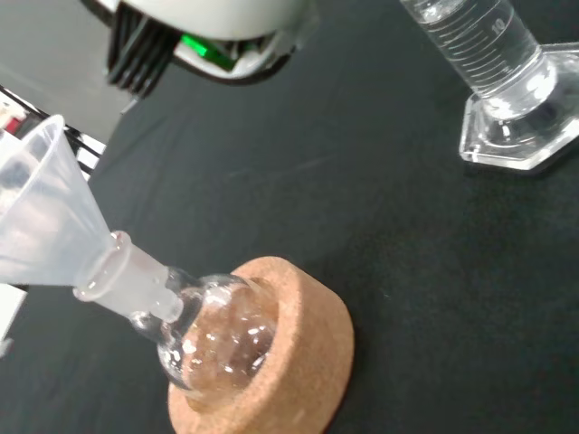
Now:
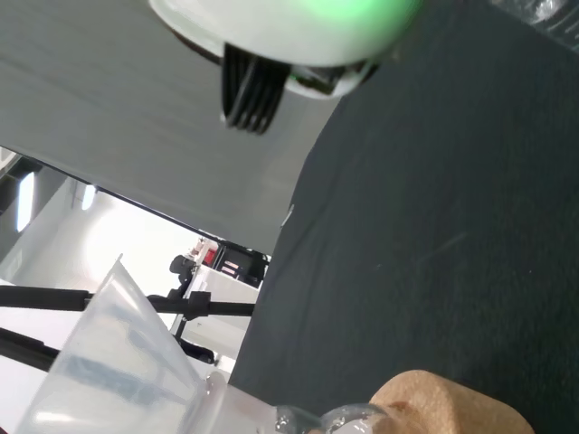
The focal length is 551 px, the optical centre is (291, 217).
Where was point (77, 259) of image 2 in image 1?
out of view
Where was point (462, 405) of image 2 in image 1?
[305, 283]
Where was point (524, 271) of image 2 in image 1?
[360, 198]
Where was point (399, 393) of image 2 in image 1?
[256, 271]
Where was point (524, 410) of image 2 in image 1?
[341, 294]
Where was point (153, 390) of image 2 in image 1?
[80, 236]
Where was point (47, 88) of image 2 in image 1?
out of view
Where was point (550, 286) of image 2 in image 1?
[377, 212]
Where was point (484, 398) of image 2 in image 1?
[318, 281]
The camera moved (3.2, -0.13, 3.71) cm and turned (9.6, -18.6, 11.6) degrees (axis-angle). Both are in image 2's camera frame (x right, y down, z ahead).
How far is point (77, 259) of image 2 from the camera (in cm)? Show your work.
Same point in image 1: out of view, so can't triangulate
Estimated depth ≈ 536.5 cm
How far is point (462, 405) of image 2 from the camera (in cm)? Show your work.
Same point in image 1: (305, 283)
Lens distortion: small
Corrected for the turn = (305, 283) rotated by (-9.6, 18.6, -11.6) degrees = (520, 364)
Parallax in x = 520 − 462 = 58 px
Pixels from centre = 520 − 291 = 229 px
Depth = (focal length × move right − pixels from centre × move ahead) ÷ parallax = (551 × 3.2 − 229 × 3.71) ÷ 58 = (1763.2 − 849.59) ÷ 58 = 913.61 ÷ 58 = 15.8 cm
